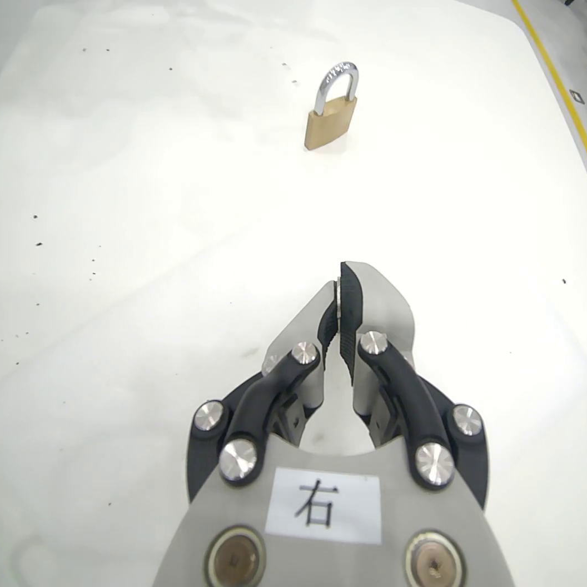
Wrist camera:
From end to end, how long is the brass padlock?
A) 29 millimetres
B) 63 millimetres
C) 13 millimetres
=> B
